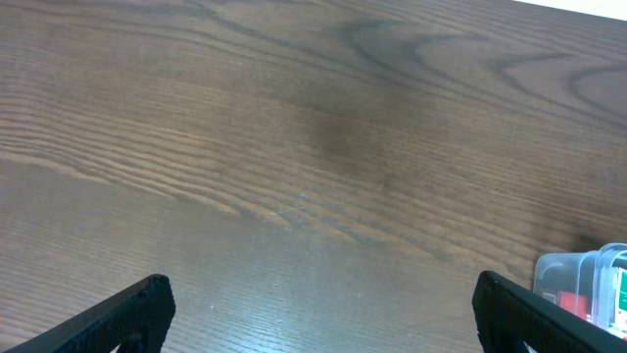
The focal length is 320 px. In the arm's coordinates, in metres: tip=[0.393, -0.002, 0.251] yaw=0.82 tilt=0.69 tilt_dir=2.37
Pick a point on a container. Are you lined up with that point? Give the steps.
Container: pixel (580, 280)
Going straight down, the gripper lands at: (310, 262)
Gap right in the image ≈ 0.254 m
Gap up in the image ≈ -0.013 m
Image right, in the arm's axes = (cos(yaw), sin(yaw)) = (cos(0.82), sin(0.82)) = (0.682, 0.731)
Image up, in the arm's axes = (-sin(yaw), cos(yaw)) = (-0.731, 0.682)
Move = gap right × image right + gap up × image up = 0.254 × (0.682, 0.731) + (-0.013) × (-0.731, 0.682) = (0.183, 0.177) m
Goal = tip + move = (0.393, -0.002) + (0.183, 0.177) = (0.576, 0.175) m
Distance to move = √(0.183² + 0.177²) = 0.255 m
Lined up (within 0.02 m)? 0.255 ≥ 0.02, so no
